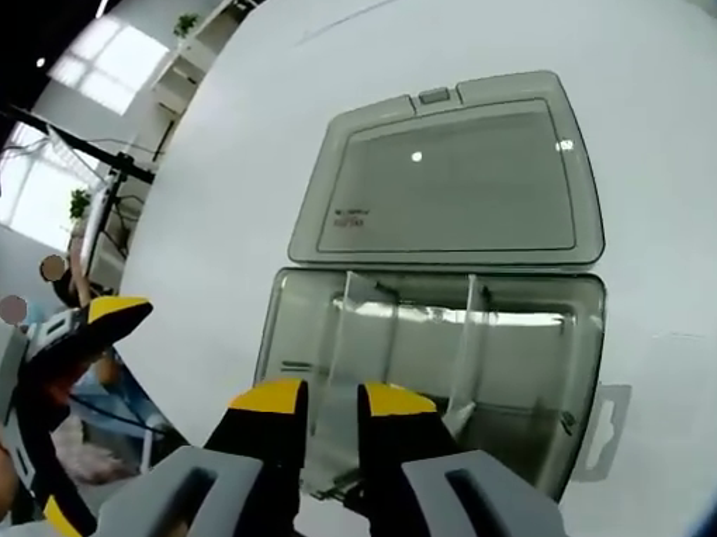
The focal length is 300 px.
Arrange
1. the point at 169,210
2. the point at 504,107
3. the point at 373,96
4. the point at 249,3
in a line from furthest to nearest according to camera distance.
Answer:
the point at 249,3, the point at 169,210, the point at 373,96, the point at 504,107

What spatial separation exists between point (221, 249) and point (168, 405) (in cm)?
21.1

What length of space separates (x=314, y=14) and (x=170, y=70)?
445.6 centimetres

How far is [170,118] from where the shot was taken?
12.101 ft

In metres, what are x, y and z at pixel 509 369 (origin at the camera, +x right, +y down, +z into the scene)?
(0.074, 0.049, 0.125)

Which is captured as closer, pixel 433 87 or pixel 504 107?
pixel 504 107

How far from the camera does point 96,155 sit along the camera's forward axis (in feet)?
1.84

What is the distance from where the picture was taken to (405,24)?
0.773 ft

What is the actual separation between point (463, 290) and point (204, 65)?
159.45 inches

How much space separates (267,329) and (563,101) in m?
0.20

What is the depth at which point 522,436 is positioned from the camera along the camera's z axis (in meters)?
0.11

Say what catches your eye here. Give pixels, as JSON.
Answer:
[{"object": "clear divider", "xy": [359, 331]}, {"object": "tray", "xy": [581, 356]}]

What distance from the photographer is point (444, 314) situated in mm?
151

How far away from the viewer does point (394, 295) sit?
0.533 feet

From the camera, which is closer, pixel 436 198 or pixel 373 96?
pixel 436 198

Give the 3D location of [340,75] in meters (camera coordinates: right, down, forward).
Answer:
(-0.015, -0.203, 0.266)

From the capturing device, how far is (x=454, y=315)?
149 millimetres

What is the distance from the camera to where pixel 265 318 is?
22.6 cm
